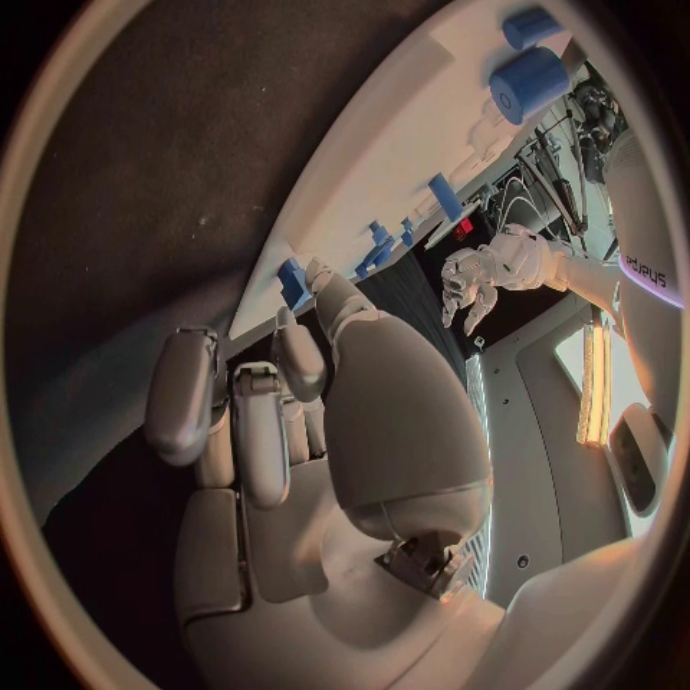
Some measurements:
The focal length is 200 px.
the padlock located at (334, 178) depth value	no padlock visible
